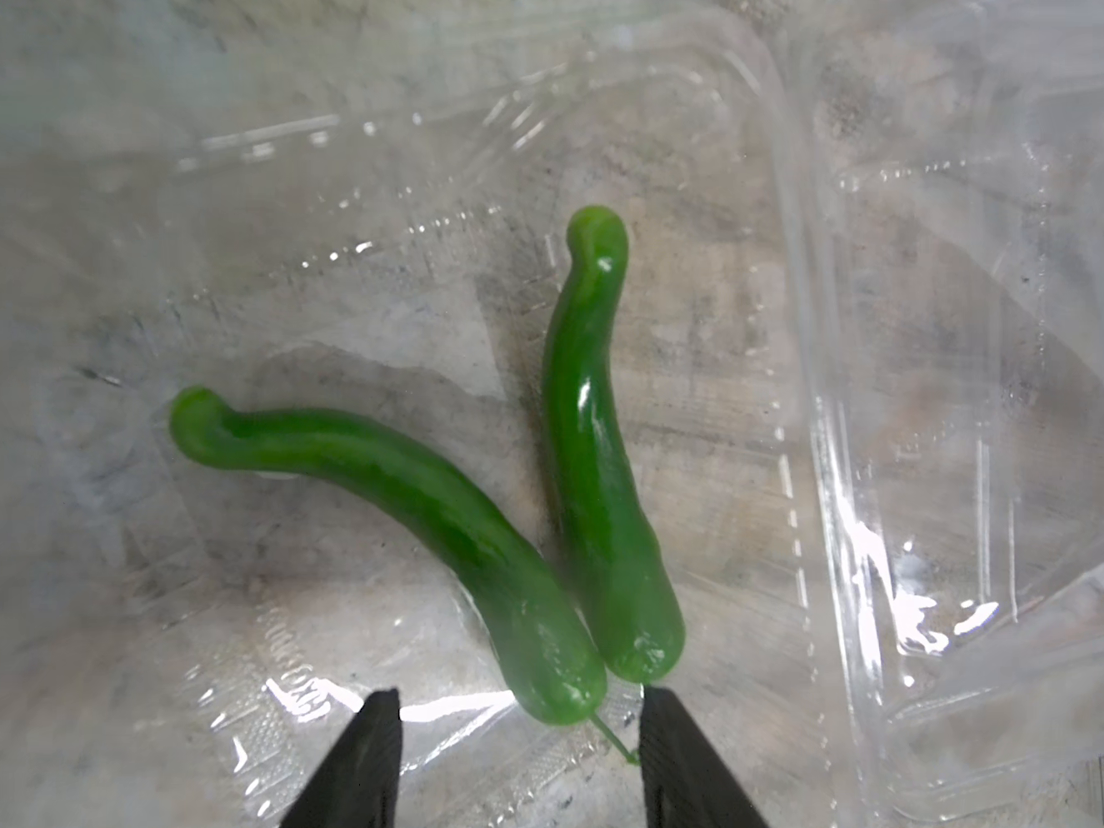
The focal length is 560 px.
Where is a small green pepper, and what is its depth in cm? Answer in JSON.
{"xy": [335, 446], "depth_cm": 10.4}
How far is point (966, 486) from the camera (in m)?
0.233
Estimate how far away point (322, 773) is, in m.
0.074
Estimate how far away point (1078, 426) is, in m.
0.276
